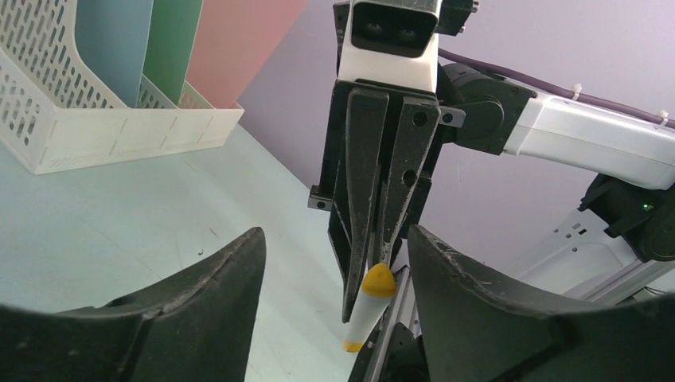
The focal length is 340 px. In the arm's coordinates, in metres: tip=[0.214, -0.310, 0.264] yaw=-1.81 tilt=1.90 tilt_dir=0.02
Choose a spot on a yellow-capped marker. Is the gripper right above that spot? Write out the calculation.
Yellow-capped marker: at (378, 286)
Where the gripper would land: below the image
Gap right in the image ≈ 0.016 m
Gap up in the image ≈ -0.028 m (measured parallel to the ground, though from here the point appears above the landing spot)
Image right, in the arm's axes = (cos(yaw), sin(yaw)) = (cos(-1.81), sin(-1.81)) = (-0.237, -0.972)
Image up, in the arm's axes = (-sin(yaw), cos(yaw)) = (0.972, -0.237)
Move = gap right × image right + gap up × image up = 0.016 × (-0.237, -0.972) + (-0.028) × (0.972, -0.237) = (-0.031, -0.009) m
Target = tip + move = (0.214, -0.310) + (-0.031, -0.009) = (0.183, -0.319) m
Distance to move = √((-0.031)² + (-0.009)²) = 0.032 m
Lined up (within 0.02 m)? 0.032 ≥ 0.02, so no
